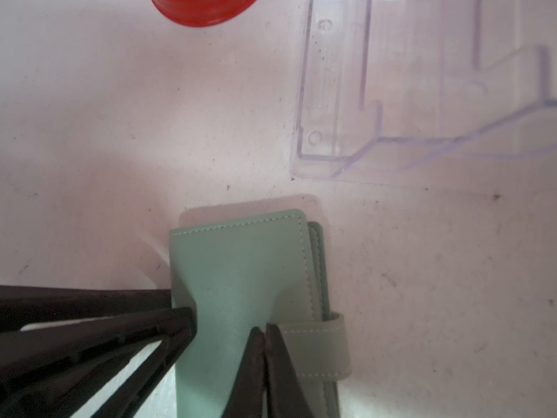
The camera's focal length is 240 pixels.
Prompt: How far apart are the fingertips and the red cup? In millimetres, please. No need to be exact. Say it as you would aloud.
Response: One hundred sixty-six millimetres

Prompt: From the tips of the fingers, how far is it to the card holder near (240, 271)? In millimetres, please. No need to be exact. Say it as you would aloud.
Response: Twenty-nine millimetres

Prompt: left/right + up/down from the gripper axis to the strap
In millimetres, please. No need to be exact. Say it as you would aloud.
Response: Right: twenty-four millimetres; down: eight millimetres

